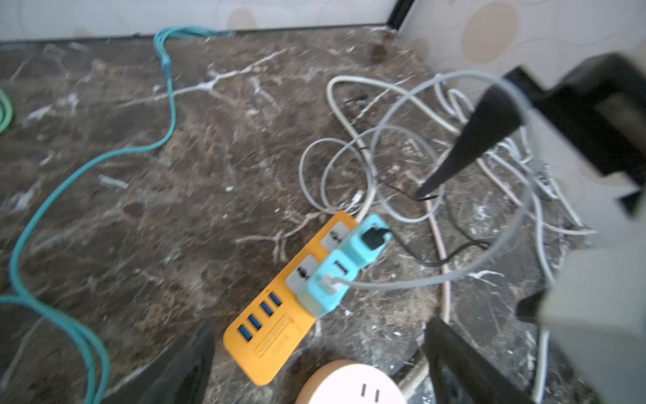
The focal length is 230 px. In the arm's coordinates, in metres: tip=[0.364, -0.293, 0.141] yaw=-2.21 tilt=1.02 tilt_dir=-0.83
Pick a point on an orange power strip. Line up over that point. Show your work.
Orange power strip: pixel (270, 327)
Where the gripper would land: (278, 337)
Offset right in the picture ≈ -0.007 m
Offset up in the picture ≈ 0.007 m
Picture right, in the arm's axes = (cos(yaw), sin(yaw)) = (cos(-2.21), sin(-2.21)) = (-0.597, -0.803)
Picture up, in the arm's axes = (-sin(yaw), cos(yaw)) = (0.803, -0.597)
Move = offset right × picture right + offset up × picture up = -0.007 × (-0.597, -0.803) + 0.007 × (0.803, -0.597) = (0.010, 0.001) m
Target = tip + move = (0.364, -0.293) + (0.010, 0.001) = (0.374, -0.292) m
Distance to move = √(0.010² + 0.001²) = 0.010 m
Already lined up (within 0.02 m)? 0.010 < 0.02, so yes
